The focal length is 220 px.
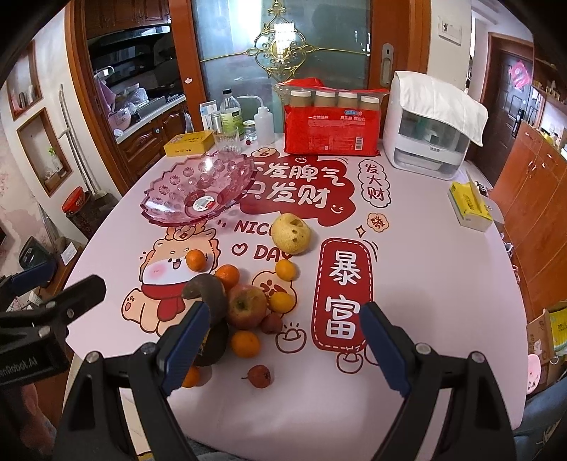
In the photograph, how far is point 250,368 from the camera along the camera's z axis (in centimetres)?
27.0

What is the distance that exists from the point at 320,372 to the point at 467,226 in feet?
1.626

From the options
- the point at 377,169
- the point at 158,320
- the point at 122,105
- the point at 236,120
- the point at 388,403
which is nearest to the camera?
the point at 388,403

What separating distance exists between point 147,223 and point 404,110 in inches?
28.01

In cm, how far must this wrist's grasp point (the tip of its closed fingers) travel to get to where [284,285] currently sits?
22.6

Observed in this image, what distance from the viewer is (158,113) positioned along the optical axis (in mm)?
1300

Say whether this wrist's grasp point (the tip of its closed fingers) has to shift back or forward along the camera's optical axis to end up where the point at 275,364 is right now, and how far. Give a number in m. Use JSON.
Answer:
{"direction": "forward", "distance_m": 0.143}

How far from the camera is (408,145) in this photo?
1.562 ft

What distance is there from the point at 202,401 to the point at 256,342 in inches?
5.04

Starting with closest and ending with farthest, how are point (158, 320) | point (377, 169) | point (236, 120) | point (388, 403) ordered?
point (388, 403) → point (158, 320) → point (377, 169) → point (236, 120)

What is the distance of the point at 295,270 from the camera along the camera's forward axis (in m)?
0.348

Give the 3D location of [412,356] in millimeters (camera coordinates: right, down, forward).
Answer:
(52, 45, 68)

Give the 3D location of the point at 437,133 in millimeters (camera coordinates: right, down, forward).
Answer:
(420, -302, 425)

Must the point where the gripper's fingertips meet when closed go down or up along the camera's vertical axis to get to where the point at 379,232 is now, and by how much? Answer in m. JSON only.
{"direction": "up", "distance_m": 0.060}

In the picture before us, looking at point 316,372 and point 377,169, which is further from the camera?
point 377,169

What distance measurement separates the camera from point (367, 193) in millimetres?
489

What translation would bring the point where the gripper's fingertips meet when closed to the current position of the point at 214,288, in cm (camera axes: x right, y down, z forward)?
(-9.3, 2.2, 14.5)

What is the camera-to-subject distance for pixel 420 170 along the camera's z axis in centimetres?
53.7

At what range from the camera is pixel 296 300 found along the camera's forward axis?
0.334 metres

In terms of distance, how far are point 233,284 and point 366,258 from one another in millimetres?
238

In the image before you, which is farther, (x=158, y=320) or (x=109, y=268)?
(x=109, y=268)

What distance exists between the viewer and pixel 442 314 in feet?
0.959

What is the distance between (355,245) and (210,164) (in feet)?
1.366

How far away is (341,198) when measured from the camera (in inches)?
18.92

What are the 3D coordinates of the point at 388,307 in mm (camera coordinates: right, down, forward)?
(170, 103, 314)

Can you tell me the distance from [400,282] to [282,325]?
0.219 meters

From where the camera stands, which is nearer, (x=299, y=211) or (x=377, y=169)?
(x=299, y=211)
